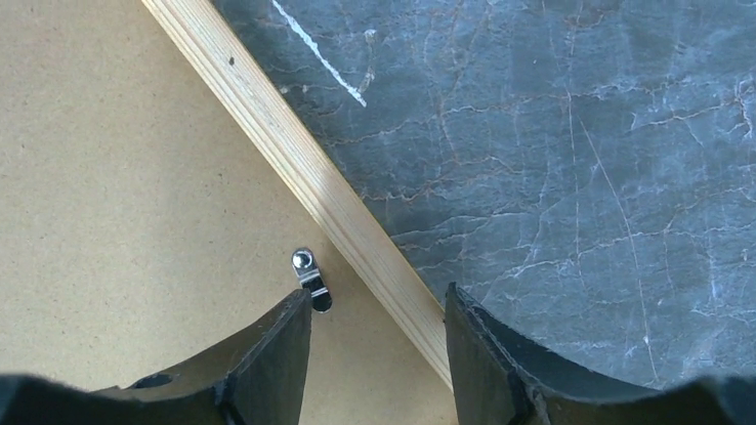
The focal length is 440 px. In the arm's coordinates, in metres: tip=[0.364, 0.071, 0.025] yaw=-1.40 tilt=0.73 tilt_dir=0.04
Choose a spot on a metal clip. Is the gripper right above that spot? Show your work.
Metal clip: at (303, 263)
Where the gripper would land: (376, 294)
Gap right in the picture ≈ -0.025 m
Gap up in the picture ≈ 0.010 m
Picture right, in the arm's axes = (cos(yaw), sin(yaw)) = (cos(-1.40), sin(-1.40)) = (0.170, -0.985)
Picture up, in the arm's axes = (-sin(yaw), cos(yaw)) = (0.985, 0.170)
Move = gap right * picture right + gap up * picture up = -0.025 * (0.170, -0.985) + 0.010 * (0.985, 0.170) = (0.006, 0.026) m
New position = tip + move = (0.364, 0.071) + (0.006, 0.026) = (0.370, 0.097) m
Length of the move = sqrt(0.006^2 + 0.026^2) = 0.027 m
Lined up (within 0.02 m)? 0.027 >= 0.02, so no
